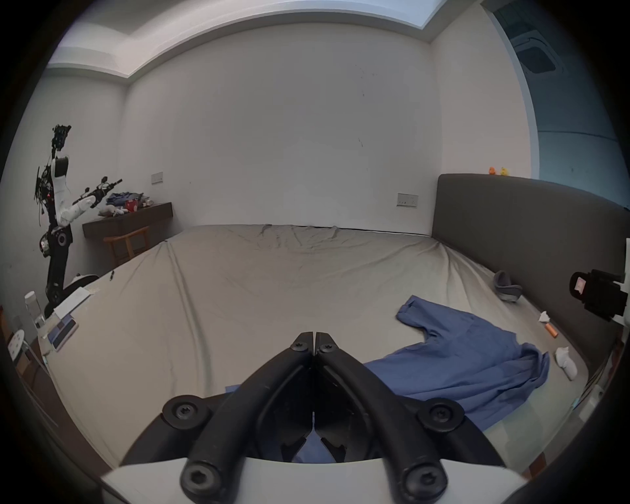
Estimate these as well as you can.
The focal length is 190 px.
Operator: Which one is deeper in the image, the point at (318, 285) or the point at (300, 126)?
Robot: point at (300, 126)
Operator: Which one is deeper in the image, the point at (217, 128) or the point at (303, 348)?
Robot: point at (217, 128)
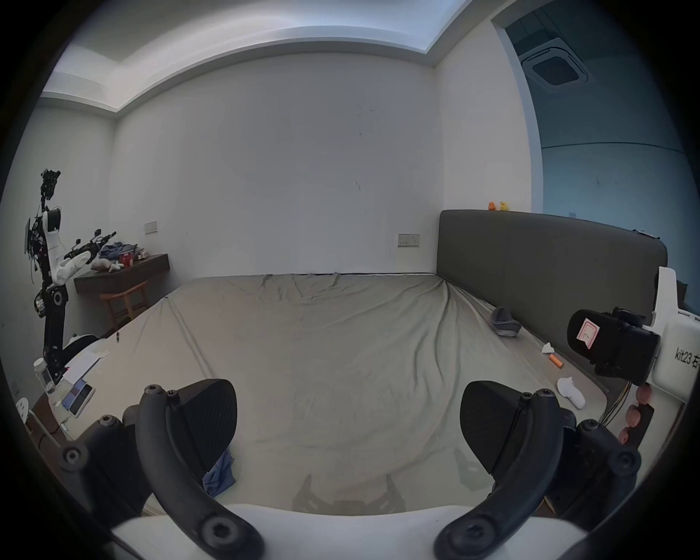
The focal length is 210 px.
Operator: Which one is deeper in the image, the point at (424, 246) or the point at (457, 421)?
Robot: point at (424, 246)
